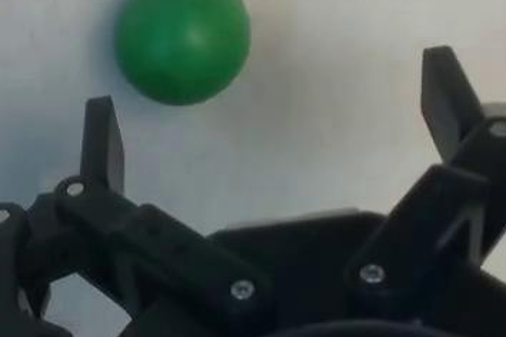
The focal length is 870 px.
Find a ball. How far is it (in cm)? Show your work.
Location: (185, 36)
Edges: (113, 35), (250, 35)
Size in the image = 250 − 113 = 137 px
Real size ≈ 4.3 cm
Distance = focal length × real size ÷ size in the image = 870 × 4.3 ÷ 137 = 27.3 cm
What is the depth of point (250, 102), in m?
0.319
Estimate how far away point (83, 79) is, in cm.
30.7
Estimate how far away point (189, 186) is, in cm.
33.9
